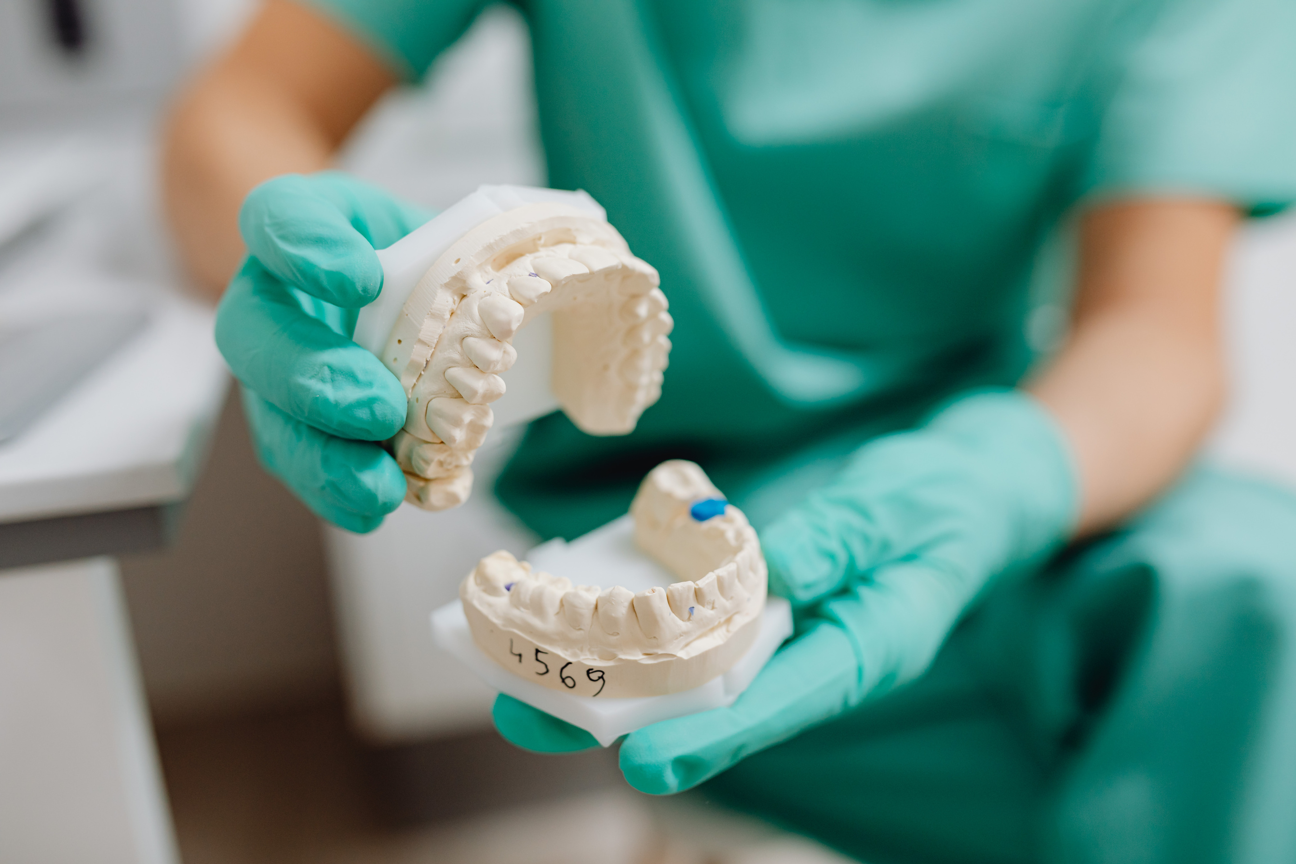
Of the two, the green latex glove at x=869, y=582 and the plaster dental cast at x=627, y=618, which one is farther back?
The farther one is the green latex glove.
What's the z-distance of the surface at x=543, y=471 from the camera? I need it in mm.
Around 473 millimetres.
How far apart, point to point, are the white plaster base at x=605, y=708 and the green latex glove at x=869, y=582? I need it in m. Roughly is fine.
Around 0.08 metres.
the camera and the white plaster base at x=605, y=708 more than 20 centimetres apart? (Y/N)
Y
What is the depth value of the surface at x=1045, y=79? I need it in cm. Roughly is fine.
44 centimetres, roughly.
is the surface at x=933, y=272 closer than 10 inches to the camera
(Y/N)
N
